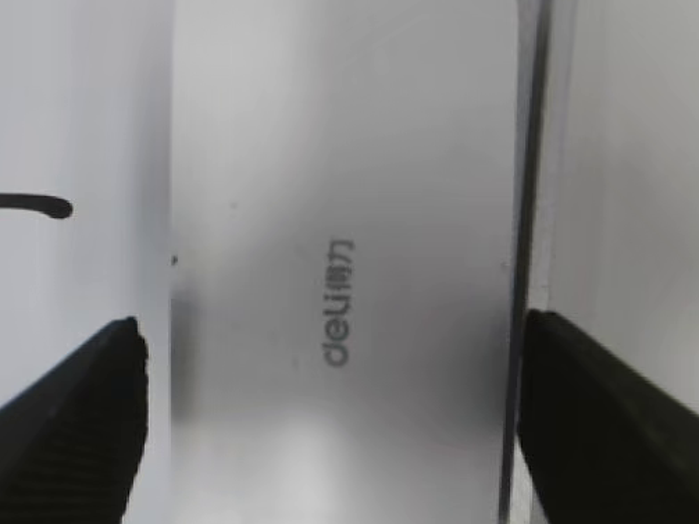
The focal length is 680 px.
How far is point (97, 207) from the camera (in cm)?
16.3
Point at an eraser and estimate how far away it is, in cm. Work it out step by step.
Pixel: (341, 188)
Edge pixels: (176, 254), (512, 257)
Span in pixels = √((512 - 176)² + (257 - 254)²) = 336 px
Physical span ≈ 6.4 cm
Depth = focal length × physical span / span in pixels = 680 × 6.4 / 336 = 13.0 cm
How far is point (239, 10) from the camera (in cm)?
12.9
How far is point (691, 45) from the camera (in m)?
0.16
